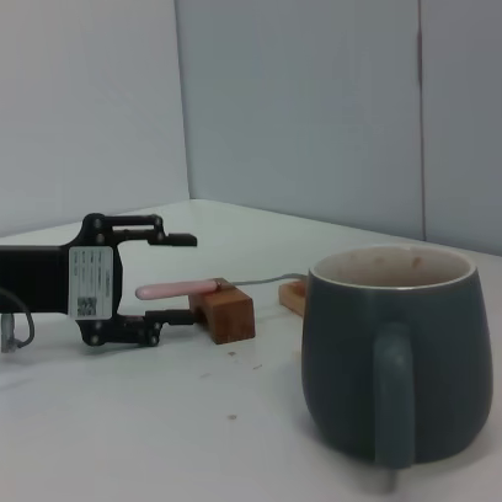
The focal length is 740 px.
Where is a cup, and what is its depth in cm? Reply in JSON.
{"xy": [399, 375], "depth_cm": 31.0}
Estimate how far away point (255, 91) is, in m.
0.914
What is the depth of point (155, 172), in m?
1.033
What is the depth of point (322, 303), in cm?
35.2
